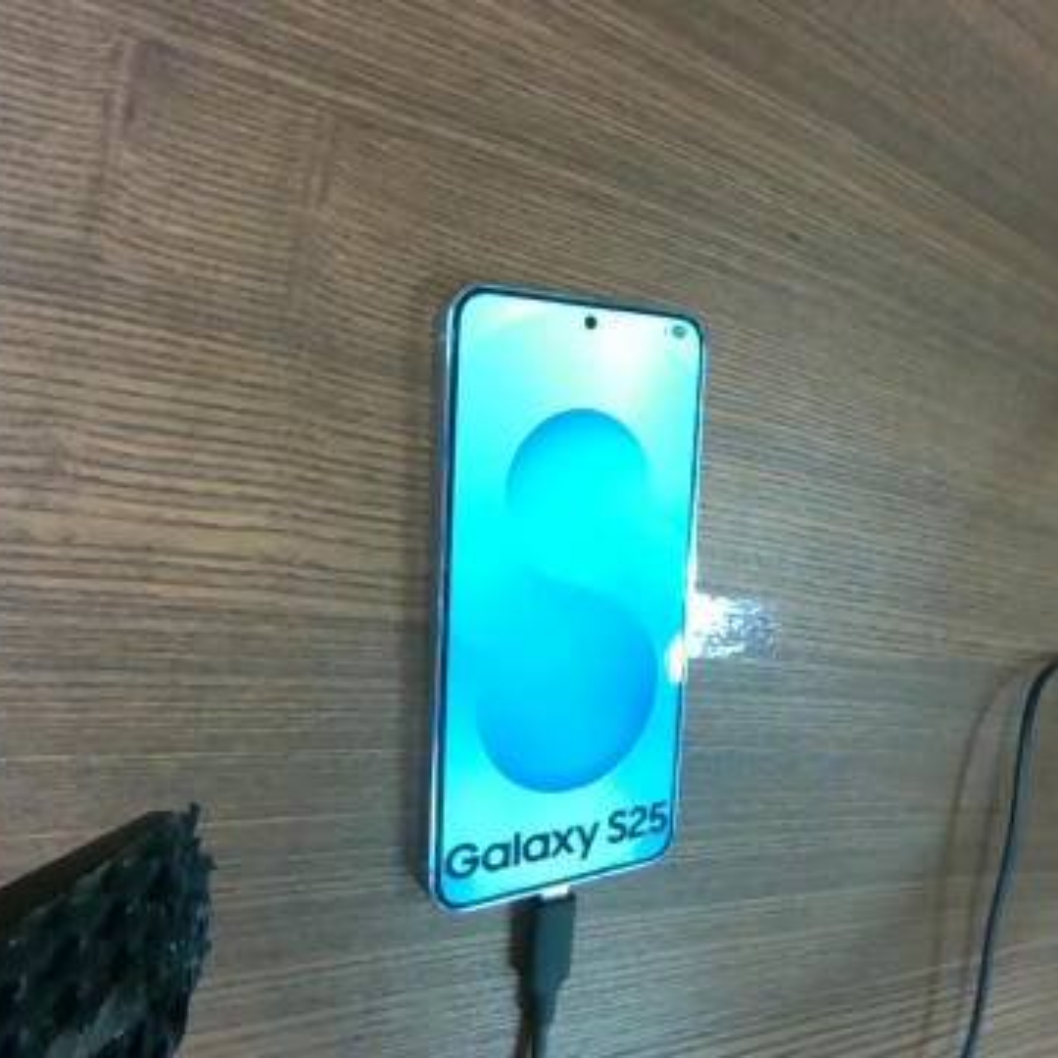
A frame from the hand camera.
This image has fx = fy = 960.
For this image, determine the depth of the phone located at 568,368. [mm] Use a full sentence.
The estimated depth of the phone located at 568,368 from the camera is 224 millimetres.

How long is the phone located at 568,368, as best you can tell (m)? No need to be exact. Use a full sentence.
The longest side of the phone located at 568,368 is approximately 0.15 metres.

